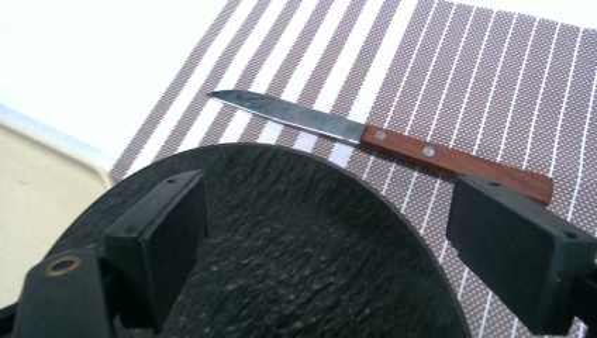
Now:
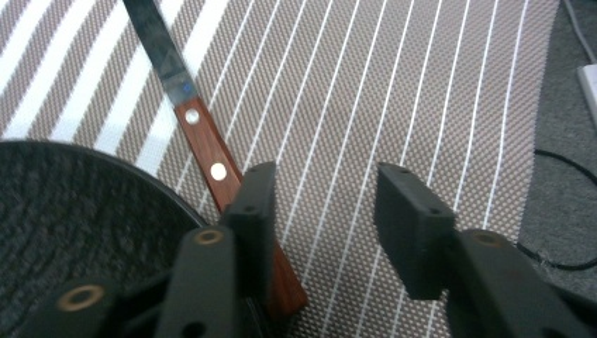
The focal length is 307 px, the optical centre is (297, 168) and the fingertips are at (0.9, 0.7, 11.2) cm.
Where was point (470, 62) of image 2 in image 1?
out of view
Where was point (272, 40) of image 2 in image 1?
[426, 99]
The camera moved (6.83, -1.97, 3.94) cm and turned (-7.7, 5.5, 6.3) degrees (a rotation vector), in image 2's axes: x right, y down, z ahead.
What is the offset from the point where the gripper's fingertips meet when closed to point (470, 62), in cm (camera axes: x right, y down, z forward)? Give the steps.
Match in image 1: out of view, so can't triangulate
Depth by eye ≈ 13.7 cm
Right of the camera = (x - centre x) * depth / focal length = (470 - 297) * 13.7 / 307 = 7.7 cm
Down from the camera = (y - centre y) * depth / focal length = (62 - 168) * 13.7 / 307 = -4.7 cm
From the fingertips = (right, down, depth) - fingertips = (7.7, -4.7, 13.7) - (0.9, 0.7, 11.2) = (6.8, -5.4, 2.5) cm
Between the fingers? no
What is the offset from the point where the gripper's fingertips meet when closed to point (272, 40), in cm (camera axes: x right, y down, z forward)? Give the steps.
Match in image 1: (426, 99)
Lens distortion: small
Without the rotation = (426, 99) rotated by (7.7, -5.5, -6.3) degrees = (387, 45)
Disparity in x = 387 - 272 = 115 px
Pixels from centre = 387 - 297 = 90 px
Depth = (focal length * move right - pixels from centre * move ahead) / disparity = (307 * 6.83 - 90 * 3.94) / 115 = (2096.81 - 354.6) / 115 = 1742.21 / 115 = 15.1 cm
Right of the camera = (x - centre x) * depth / focal length = (272 - 297) * 15.1 / 307 = -1.2 cm
Down from the camera = (y - centre y) * depth / focal length = (40 - 168) * 15.1 / 307 = -6.3 cm
From the fingertips = (right, down, depth) - fingertips = (-1.2, -6.3, 15.1) - (0.9, 0.7, 11.2) = (-2.1, -7.0, 3.9) cm
Between the fingers? no
